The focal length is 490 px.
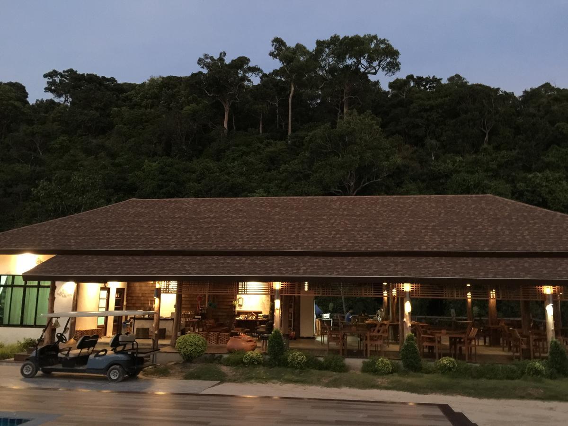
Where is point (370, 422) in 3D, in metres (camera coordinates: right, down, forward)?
(1.56, 3.78, 8.87)

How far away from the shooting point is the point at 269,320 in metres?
19.2

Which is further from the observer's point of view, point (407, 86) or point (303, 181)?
point (407, 86)

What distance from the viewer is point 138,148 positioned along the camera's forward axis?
51.5 m

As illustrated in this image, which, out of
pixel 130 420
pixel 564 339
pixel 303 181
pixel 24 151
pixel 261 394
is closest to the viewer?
pixel 130 420

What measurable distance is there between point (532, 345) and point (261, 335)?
8.19m

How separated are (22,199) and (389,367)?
41643 mm

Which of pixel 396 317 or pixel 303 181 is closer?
pixel 396 317

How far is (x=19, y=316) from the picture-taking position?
17.8 m

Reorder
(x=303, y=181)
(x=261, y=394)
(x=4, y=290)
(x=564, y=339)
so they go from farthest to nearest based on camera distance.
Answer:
1. (x=303, y=181)
2. (x=4, y=290)
3. (x=564, y=339)
4. (x=261, y=394)

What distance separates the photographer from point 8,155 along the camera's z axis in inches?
2020

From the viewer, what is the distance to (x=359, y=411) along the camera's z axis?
9852 millimetres

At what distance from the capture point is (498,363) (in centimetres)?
1416

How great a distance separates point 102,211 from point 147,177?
23.8m

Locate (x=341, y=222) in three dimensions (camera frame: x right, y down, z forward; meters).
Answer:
(2.23, 0.36, 18.95)

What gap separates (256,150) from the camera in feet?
158

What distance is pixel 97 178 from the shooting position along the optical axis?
4284 centimetres

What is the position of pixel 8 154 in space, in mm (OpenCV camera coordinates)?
(-28765, -6159, 51406)

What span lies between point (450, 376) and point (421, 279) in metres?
2.72

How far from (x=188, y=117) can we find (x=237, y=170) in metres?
11.2

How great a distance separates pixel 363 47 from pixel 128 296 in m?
42.0

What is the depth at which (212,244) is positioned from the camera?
17.4 metres

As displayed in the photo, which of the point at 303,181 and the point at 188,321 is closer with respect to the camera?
the point at 188,321
